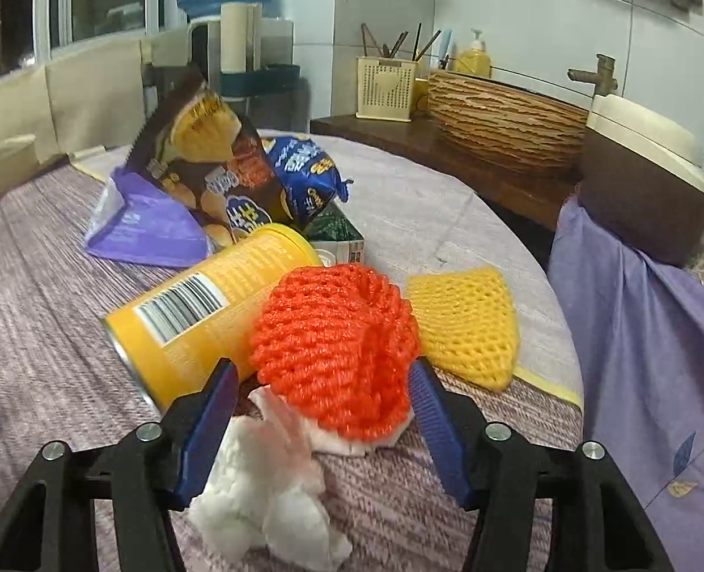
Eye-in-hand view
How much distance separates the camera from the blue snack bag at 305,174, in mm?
191 mm
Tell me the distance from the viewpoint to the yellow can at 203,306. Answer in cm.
14.3 cm
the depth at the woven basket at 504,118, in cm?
46.7 cm
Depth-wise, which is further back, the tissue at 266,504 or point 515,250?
Point 515,250
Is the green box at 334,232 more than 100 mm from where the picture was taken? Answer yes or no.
Yes
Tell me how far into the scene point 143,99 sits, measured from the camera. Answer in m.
0.809 m
